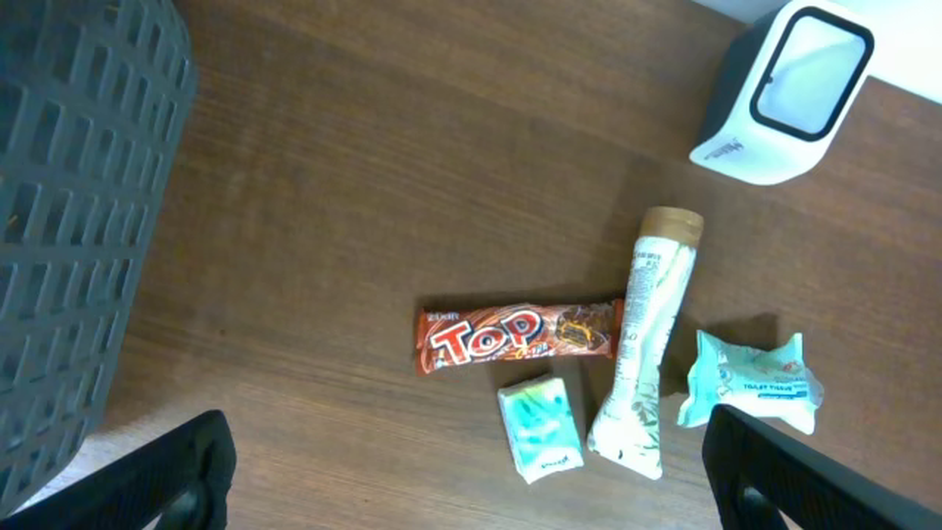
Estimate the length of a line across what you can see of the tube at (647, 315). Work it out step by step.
Physical size ≈ 21.2 cm
Opposite edges: (623, 463), (666, 208)
Apparent size = √((666 - 623)² + (463 - 208)²) = 259 px
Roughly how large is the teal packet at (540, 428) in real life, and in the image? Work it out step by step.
Physical size ≈ 7.8 cm
Opposite edges: (527, 381), (553, 472)
Apparent size = √((553 - 527)² + (472 - 381)²) = 95 px
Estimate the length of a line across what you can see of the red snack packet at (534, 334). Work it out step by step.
Physical size ≈ 17.1 cm
Opposite edges: (416, 343), (619, 328)
Apparent size = √((619 - 416)² + (343 - 328)²) = 204 px
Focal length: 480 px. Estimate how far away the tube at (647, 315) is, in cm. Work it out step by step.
Depth = focal length · physical size / apparent size = 480 · 21.2 / 259 = 39.3 cm
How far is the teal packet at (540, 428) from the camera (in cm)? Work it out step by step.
Depth = focal length · physical size / apparent size = 480 · 7.8 / 95 = 39.4 cm
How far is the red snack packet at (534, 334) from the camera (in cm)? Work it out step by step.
Depth = focal length · physical size / apparent size = 480 · 17.1 / 204 = 40.2 cm
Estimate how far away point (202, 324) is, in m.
0.370
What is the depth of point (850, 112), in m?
0.461
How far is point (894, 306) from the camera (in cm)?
47.0
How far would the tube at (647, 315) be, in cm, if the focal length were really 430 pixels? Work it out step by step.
Depth = focal length · physical size / apparent size = 430 · 21.2 / 259 = 35.2 cm
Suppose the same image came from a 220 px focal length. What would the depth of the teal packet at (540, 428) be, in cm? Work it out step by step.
Depth = focal length · physical size / apparent size = 220 · 7.8 / 95 = 18.1 cm
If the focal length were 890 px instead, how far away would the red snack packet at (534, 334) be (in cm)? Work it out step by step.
Depth = focal length · physical size / apparent size = 890 · 17.1 / 204 = 74.6 cm
